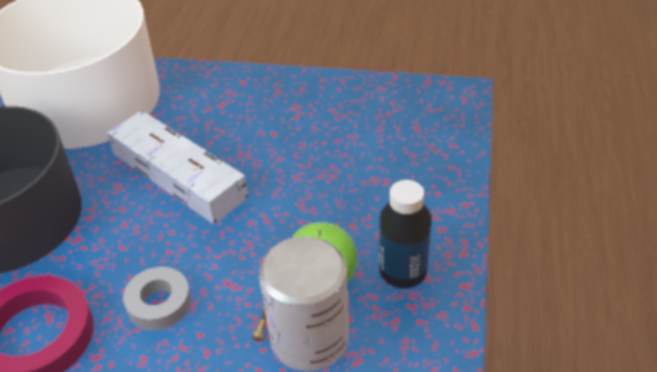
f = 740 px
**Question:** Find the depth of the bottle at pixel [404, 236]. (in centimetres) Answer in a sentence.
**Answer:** The depth is 68cm.

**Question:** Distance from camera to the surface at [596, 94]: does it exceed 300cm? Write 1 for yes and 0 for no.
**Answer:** 0

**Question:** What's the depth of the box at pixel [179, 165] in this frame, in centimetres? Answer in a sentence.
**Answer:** It's 82cm away.

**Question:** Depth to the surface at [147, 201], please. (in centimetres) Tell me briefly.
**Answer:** Depth: 84cm.

